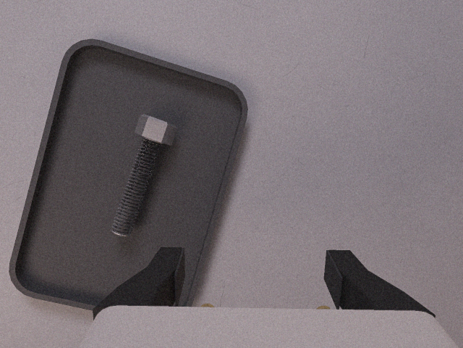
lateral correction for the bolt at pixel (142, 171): left
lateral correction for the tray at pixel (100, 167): left
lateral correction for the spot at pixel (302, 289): right
